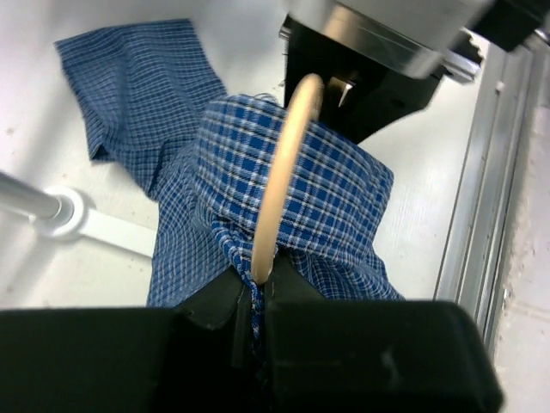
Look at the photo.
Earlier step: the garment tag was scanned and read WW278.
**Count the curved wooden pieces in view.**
There is one curved wooden piece.

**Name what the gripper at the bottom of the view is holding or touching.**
The blue plaid cloth

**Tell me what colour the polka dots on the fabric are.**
No polka dots; it's plaid.

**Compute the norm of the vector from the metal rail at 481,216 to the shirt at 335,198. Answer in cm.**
~39.9 centimeters

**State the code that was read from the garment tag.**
WW278

